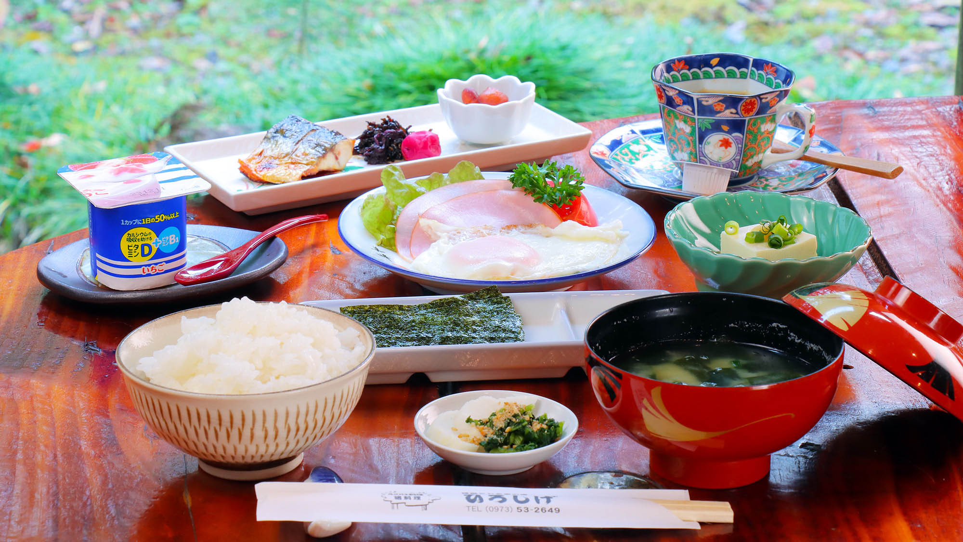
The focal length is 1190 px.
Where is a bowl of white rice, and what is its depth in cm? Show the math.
Pixel: (245, 381)
Opposite edges: (128, 387), (367, 375)
Apparent size = √((367 - 128)² + (387 - 375)²) = 239 px
Actual size ≈ 10.3 cm
Depth = focal length · actual size / apparent size = 1190 · 10.3 / 239 = 51.3 cm
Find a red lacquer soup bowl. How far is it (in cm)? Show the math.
Pixel: (710, 412)
Opposite edges: (587, 371), (832, 394)
Apparent size = √((832 - 587)² + (394 - 371)²) = 246 px
Actual size ≈ 10.6 cm
Depth = focal length · actual size / apparent size = 1190 · 10.6 / 246 = 51.3 cm
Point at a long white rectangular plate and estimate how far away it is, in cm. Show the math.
Pixel: (357, 170)
Opposite edges: (184, 164), (588, 132)
Apparent size = √((588 - 184)² + (164 - 132)²) = 405 px
Actual size ≈ 32.1 cm
Depth = focal length · actual size / apparent size = 1190 · 32.1 / 405 = 94.3 cm
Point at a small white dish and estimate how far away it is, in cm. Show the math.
Pixel: (498, 359)
Opposite edges: (301, 304), (665, 292)
Apparent size = √((665 - 301)² + (304 - 292)²) = 364 px
Actual size ≈ 18.6 cm
Depth = focal length · actual size / apparent size = 1190 · 18.6 / 364 = 60.8 cm
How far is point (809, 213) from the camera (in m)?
0.710
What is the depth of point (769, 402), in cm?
49.3
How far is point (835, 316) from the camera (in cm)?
53.2
